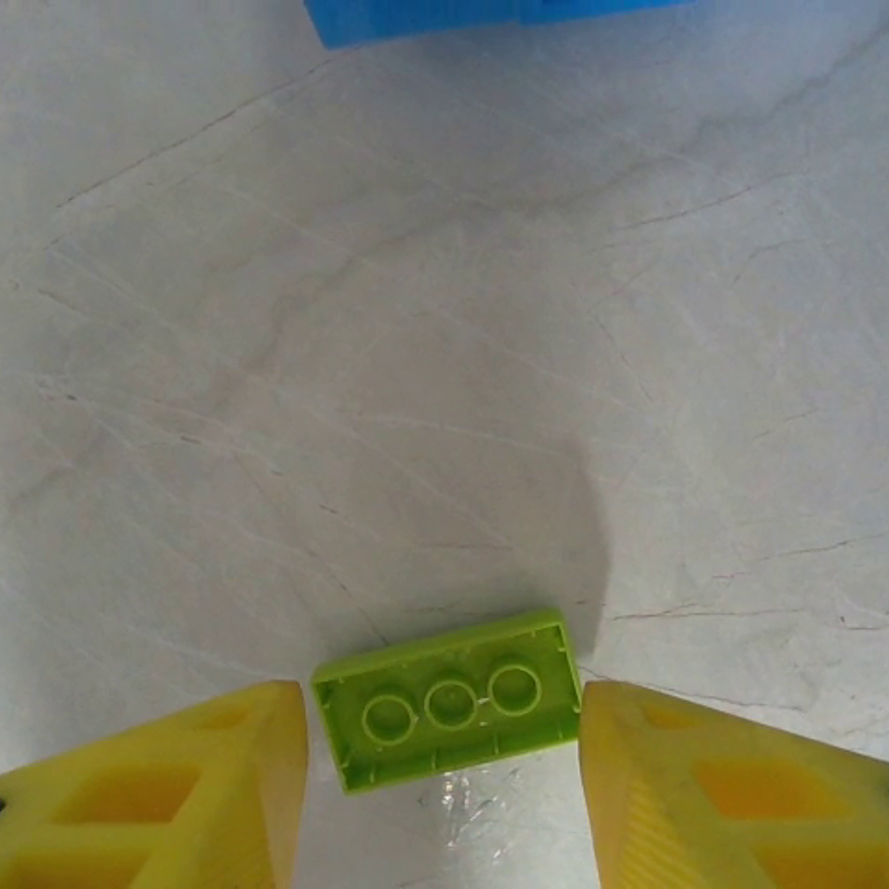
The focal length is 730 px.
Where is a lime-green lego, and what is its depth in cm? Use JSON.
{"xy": [486, 693], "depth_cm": 18.1}
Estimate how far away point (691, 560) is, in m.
0.184
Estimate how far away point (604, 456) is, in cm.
18.1
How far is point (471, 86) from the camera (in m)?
0.171
